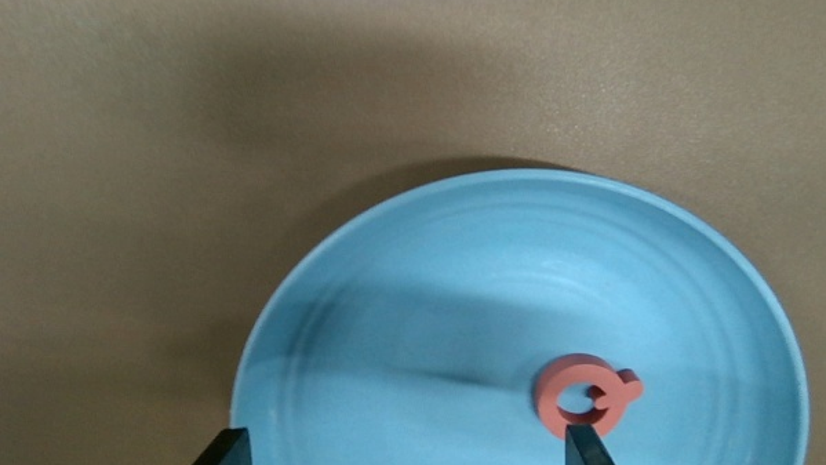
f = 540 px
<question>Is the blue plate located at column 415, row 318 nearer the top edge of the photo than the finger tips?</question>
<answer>yes</answer>
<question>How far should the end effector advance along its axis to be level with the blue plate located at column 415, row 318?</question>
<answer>31 millimeters</answer>
